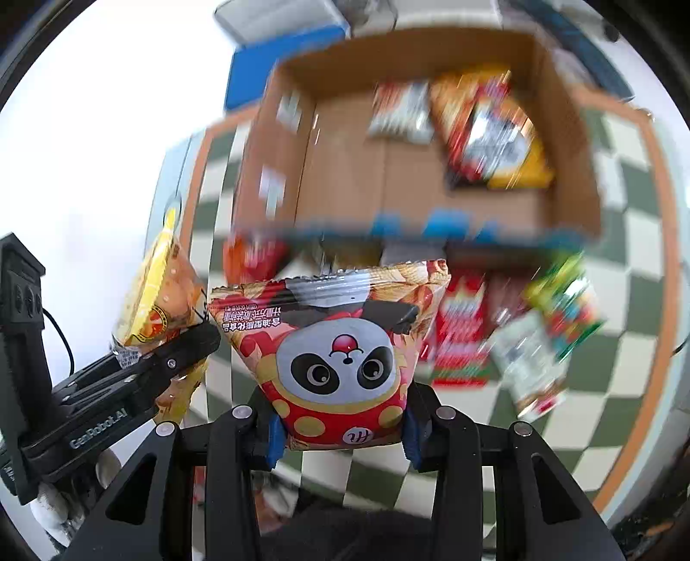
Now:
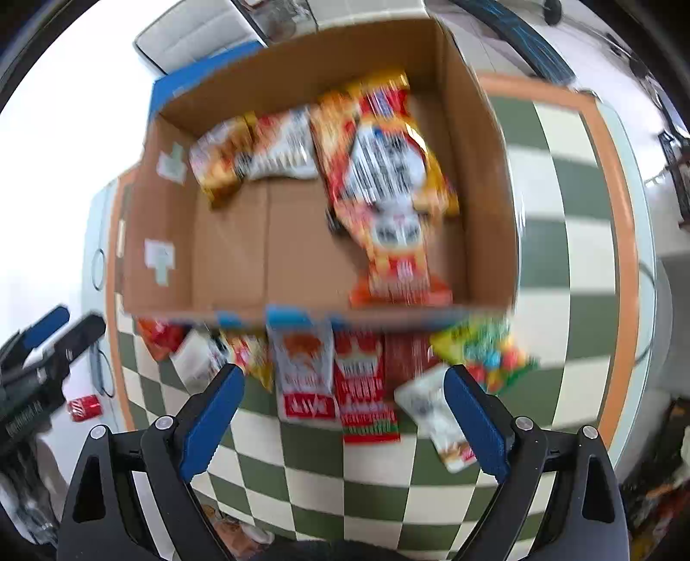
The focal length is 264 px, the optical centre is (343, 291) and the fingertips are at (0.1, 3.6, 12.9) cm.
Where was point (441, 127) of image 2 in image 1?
[537, 119]
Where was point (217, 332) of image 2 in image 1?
[332, 256]
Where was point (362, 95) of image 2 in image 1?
[478, 81]
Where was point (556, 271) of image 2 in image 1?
[619, 251]
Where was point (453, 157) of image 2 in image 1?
[545, 141]
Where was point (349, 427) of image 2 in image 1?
[442, 370]
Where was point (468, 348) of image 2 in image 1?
[554, 298]
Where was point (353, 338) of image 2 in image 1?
[462, 277]
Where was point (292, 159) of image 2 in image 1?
[410, 123]
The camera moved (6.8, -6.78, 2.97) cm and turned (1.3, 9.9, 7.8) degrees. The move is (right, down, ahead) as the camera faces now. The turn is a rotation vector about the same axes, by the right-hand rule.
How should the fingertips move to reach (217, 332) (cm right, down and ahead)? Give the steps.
Same point in image 1: (332, 256)
Lens distortion: too large to triangulate
Estimated depth ~ 28.2 cm
Right of the camera ~ -14.8 cm
Down from the camera ~ 4.7 cm
From the fingertips = (right, down, depth) - fingertips = (-14.8, 4.7, 28.2) - (0.1, 3.6, 12.9) = (-14.9, 1.1, 15.3) cm
Between the fingers? no
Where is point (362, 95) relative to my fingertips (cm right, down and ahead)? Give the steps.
Same point in image 1: (478, 81)
Lens distortion: too large to triangulate
Estimated depth ~ 22.5 cm
Right of the camera ~ 2.0 cm
Down from the camera ~ -21.0 cm
From the fingertips = (right, down, depth) - fingertips = (2.0, -21.0, 22.5) - (0.1, 3.6, 12.9) = (1.9, -24.6, 9.6) cm
Between the fingers? no
